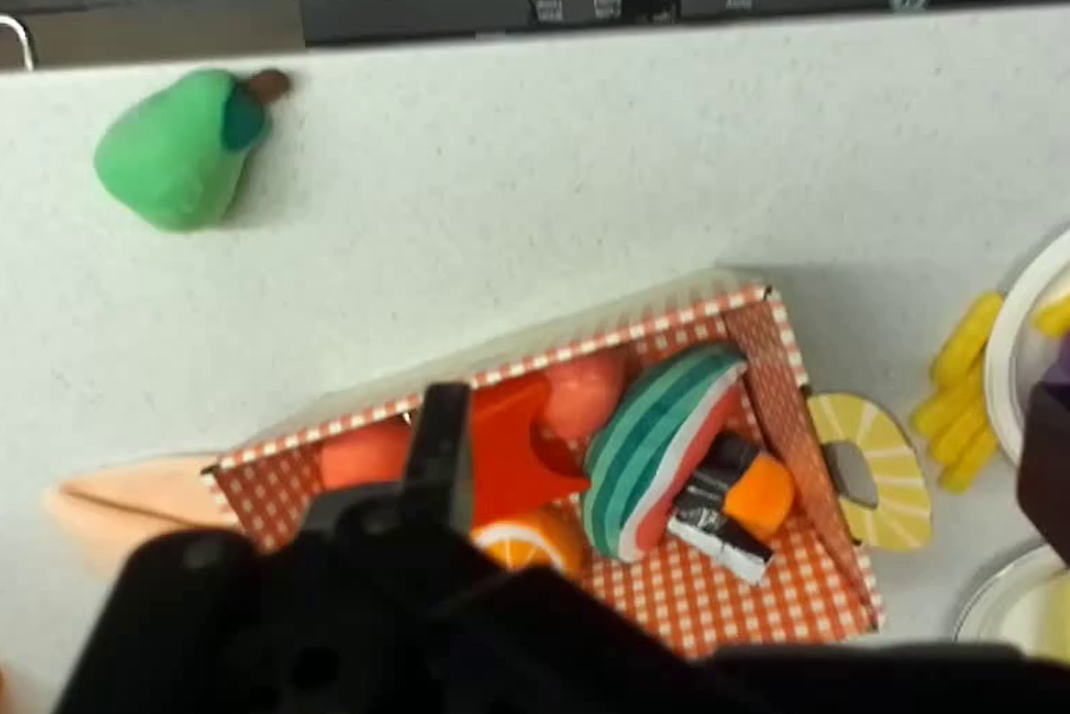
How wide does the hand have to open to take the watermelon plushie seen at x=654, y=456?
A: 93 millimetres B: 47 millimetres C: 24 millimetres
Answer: B: 47 millimetres
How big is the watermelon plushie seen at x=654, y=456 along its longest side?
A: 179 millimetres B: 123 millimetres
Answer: B: 123 millimetres
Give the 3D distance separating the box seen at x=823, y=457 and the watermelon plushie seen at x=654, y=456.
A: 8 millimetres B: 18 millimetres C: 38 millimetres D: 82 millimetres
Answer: D: 82 millimetres
